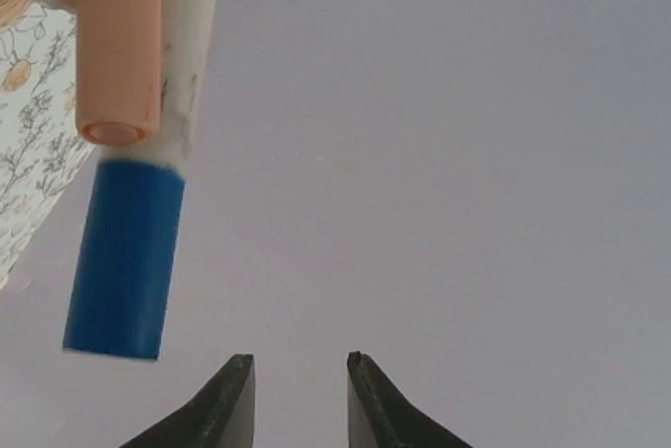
Query: Please estimate the fingertips' distance from the blue cap at (x=133, y=221). (in cm)
Result: 6.6 cm
